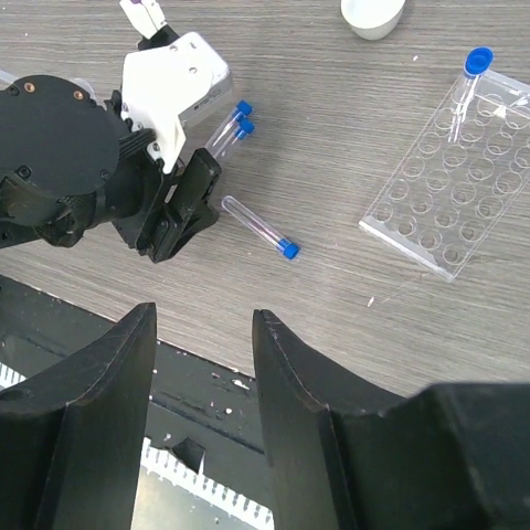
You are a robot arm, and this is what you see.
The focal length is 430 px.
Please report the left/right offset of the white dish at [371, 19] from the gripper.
Right 122 mm.
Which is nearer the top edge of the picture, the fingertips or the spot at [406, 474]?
The fingertips.
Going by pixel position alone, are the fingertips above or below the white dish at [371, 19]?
Below.
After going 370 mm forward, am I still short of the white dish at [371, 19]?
No.
